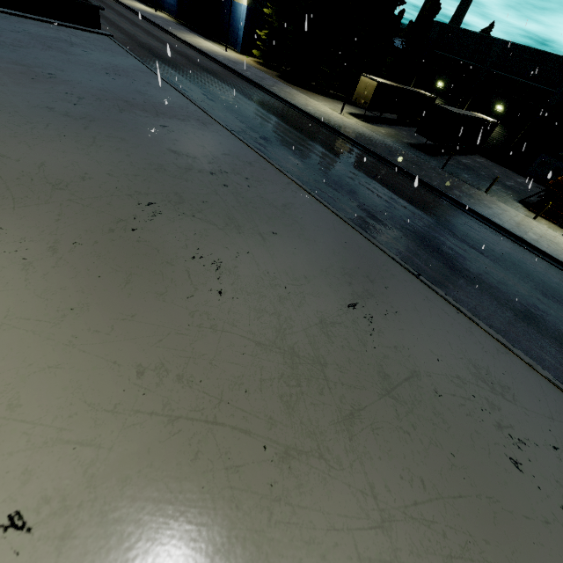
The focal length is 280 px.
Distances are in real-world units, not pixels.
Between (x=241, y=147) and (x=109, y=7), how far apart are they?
2222 inches

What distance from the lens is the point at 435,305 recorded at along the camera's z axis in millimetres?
1822

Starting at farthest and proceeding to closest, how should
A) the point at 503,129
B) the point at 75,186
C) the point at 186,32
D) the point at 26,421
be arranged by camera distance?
the point at 186,32 → the point at 503,129 → the point at 75,186 → the point at 26,421

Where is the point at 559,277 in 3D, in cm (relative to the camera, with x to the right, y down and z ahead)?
(1386, -20, 1406)

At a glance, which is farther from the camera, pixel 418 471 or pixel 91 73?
pixel 91 73

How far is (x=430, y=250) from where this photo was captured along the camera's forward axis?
1230 cm

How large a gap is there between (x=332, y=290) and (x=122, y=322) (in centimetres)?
107

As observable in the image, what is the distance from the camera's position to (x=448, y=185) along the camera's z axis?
65.2 ft

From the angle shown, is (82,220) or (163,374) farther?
(82,220)

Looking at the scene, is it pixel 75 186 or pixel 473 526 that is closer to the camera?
pixel 473 526

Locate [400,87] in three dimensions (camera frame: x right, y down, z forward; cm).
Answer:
(1250, -2035, 2953)

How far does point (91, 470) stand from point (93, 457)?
3 cm

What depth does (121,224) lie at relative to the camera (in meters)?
1.55

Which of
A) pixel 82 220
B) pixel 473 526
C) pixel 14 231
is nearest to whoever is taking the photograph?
pixel 473 526

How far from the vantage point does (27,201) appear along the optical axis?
1.48m

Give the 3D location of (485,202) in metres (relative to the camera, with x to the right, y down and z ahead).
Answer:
(13.90, -5.38, 19.22)

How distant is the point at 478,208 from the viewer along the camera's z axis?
17797mm

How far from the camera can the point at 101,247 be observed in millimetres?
1395

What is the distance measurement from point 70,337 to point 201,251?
733 mm

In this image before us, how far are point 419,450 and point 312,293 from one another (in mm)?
847

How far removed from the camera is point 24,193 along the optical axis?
152 cm

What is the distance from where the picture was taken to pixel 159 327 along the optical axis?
46.0 inches

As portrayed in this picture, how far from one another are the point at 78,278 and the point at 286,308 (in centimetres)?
95
